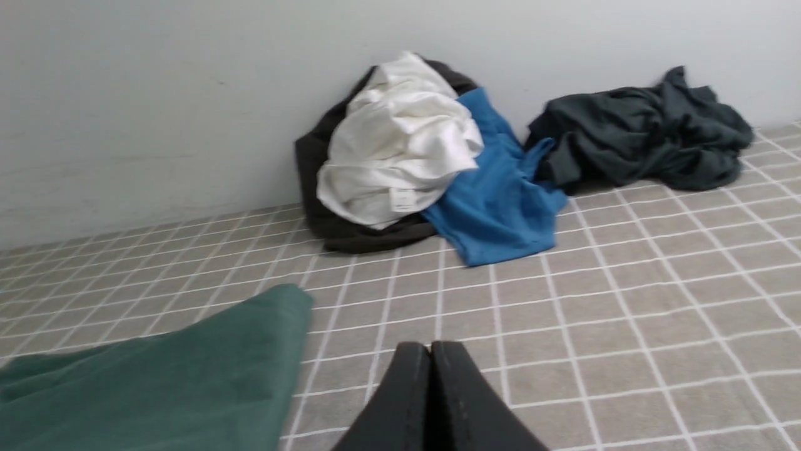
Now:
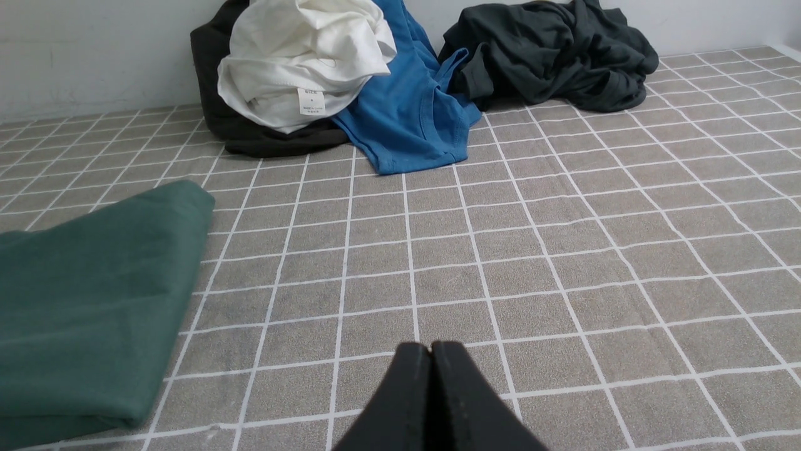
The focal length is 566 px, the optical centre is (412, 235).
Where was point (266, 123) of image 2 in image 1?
[360, 221]
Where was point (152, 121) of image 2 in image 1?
[258, 222]
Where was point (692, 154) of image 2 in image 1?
[796, 232]
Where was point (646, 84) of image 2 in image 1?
[741, 158]
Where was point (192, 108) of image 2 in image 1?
[294, 207]
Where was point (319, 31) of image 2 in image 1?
[410, 135]
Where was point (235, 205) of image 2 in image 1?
[332, 303]
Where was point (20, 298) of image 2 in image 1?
[145, 401]
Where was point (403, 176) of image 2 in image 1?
[491, 267]
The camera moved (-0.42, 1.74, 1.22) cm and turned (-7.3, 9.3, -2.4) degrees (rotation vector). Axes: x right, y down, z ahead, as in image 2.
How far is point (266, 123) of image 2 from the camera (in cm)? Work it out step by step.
Match in image 1: (360, 221)
Lens distortion: small
Without the rotation = (360, 221) rotated by (7.3, -9.3, 2.4) degrees = (266, 142)
Shift in y = 142 - 123 = 19 px
Pixels from centre = 142 - 235 = -93 px
Depth = (focal length × move down - pixels from centre × move ahead) / shift = (566 × 1.74 - (-93) × 1.22) / 19 = (984.84 - (-113.46)) / 19 = 1098.3 / 19 = 57.8 cm
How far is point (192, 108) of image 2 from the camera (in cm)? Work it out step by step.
Match in image 1: (294, 207)
Lens distortion: small
Without the rotation = (294, 207) rotated by (7.3, -9.3, 2.4) degrees = (194, 123)
Shift in y = 123 - 108 = 15 px
Pixels from centre = 123 - 235 = -112 px
Depth = (focal length × move down - pixels from centre × move ahead) / shift = (566 × 1.74 - (-112) × 1.22) / 15 = (984.84 - (-136.64)) / 15 = 1121.48 / 15 = 74.8 cm
